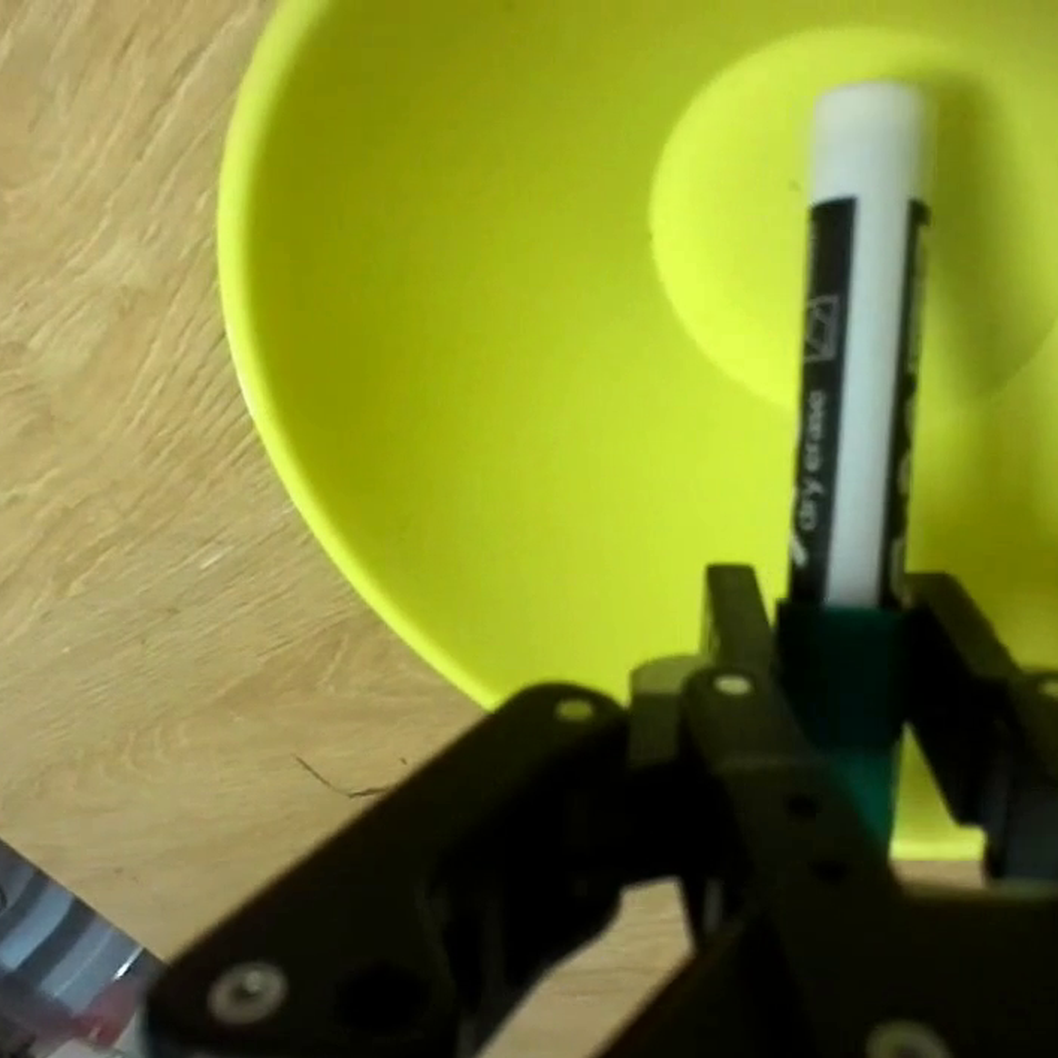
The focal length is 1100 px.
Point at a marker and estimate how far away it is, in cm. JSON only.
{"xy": [876, 114], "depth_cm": 15.6}
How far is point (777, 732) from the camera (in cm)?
11.7
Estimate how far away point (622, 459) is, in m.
0.217
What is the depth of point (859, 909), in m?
0.084
